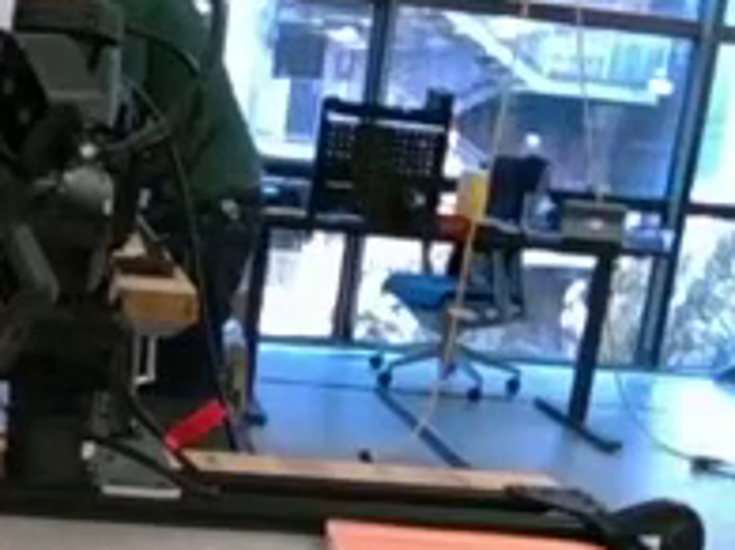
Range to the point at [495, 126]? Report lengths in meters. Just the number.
3.85
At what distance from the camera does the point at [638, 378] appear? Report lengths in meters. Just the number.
3.93
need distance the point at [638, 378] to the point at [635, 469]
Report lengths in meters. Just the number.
0.87
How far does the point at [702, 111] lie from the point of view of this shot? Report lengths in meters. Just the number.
3.91
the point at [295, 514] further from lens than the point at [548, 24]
Nope
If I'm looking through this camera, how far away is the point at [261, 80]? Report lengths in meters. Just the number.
3.77
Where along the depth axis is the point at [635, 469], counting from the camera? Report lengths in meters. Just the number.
3.09
